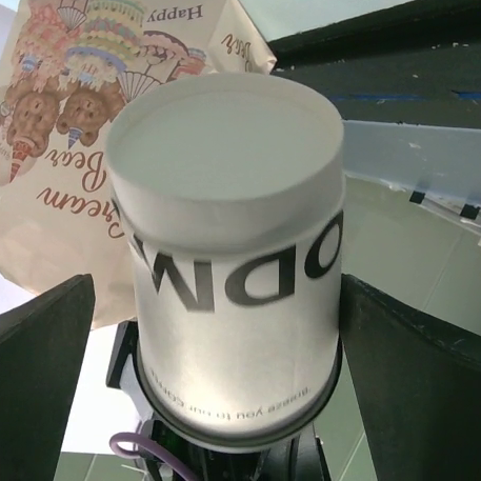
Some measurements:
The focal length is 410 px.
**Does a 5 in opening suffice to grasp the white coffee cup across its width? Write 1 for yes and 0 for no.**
1

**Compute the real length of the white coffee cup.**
5.1 in.

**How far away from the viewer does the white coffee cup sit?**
3.8 in.

